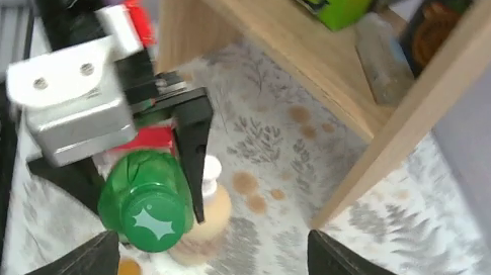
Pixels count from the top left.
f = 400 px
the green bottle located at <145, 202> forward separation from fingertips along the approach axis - 29 mm.
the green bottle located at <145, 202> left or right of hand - Left.
